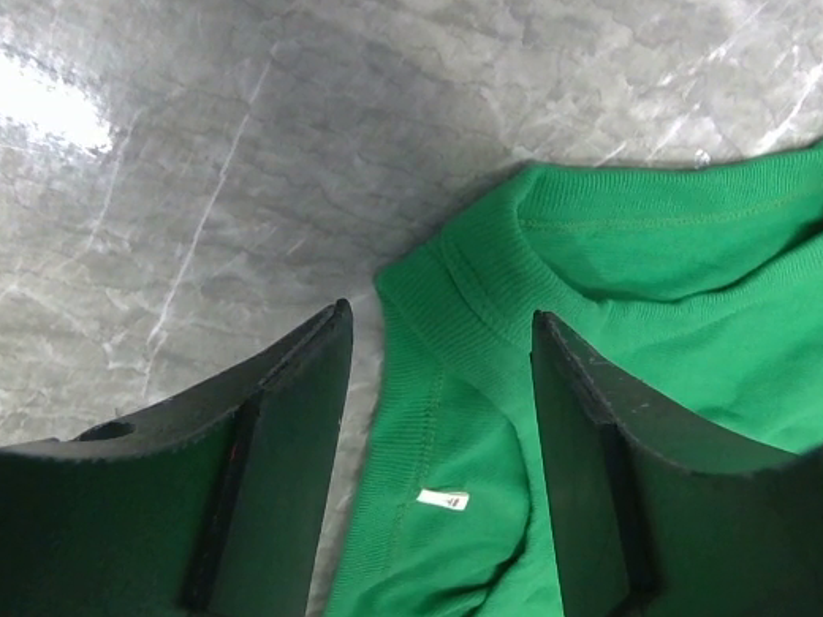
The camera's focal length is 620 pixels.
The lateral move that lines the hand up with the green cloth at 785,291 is 13.6 cm right.
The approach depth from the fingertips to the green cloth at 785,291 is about 6.7 cm.
